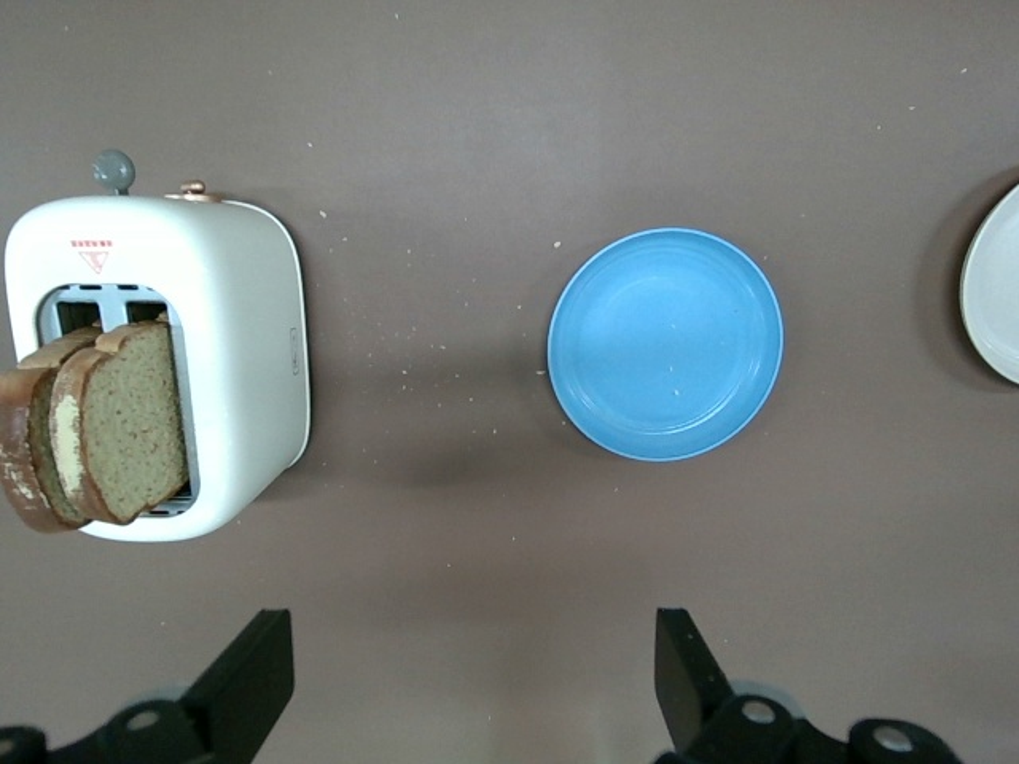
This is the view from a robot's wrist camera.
[request] Real-world size check: the bread slice at (115, 413) or the blue plate at (666, 327), which is smaller?
[reply] the bread slice
[request] hey, quick one: if someone slid the bread slice at (115, 413) over to the blue plate at (666, 327), would it be getting closer to the camera or farther from it?
[reply] farther
[request] From the camera's view, to reach the blue plate at (666, 327), which way must the white toaster at (207, 261) travel horizontally?
[reply] right
[request] With the bread slice at (115, 413) as reference, answer right or left: where is the blue plate at (666, 327) in the image?
[reply] right
[request] Which direction on screen, down or up, brings the bread slice at (115, 413) to the white toaster at (207, 261)?
[reply] up
